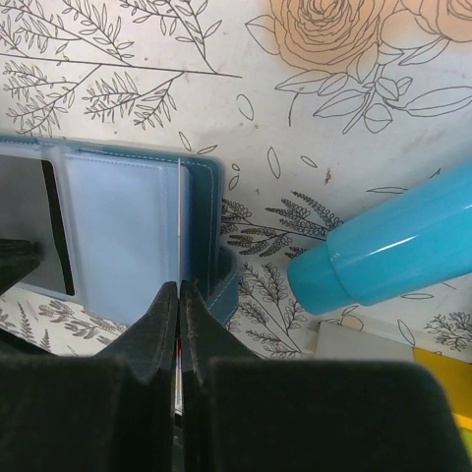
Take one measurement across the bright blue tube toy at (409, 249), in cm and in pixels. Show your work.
True span ~ 3.0 cm
Opposite edges: (386, 202), (427, 285)
Apparent span = sqrt((427 - 386)**2 + (285 - 202)**2) = 93 px
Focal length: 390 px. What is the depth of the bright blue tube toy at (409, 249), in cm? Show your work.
Distance from the camera = focal length * true span / apparent span = 390 * 3.0 / 93 = 12.6 cm
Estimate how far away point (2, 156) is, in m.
0.204
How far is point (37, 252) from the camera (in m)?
0.226
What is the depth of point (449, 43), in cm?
11.7
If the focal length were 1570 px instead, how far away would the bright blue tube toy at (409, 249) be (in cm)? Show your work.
Distance from the camera = focal length * true span / apparent span = 1570 * 3.0 / 93 = 50.6 cm
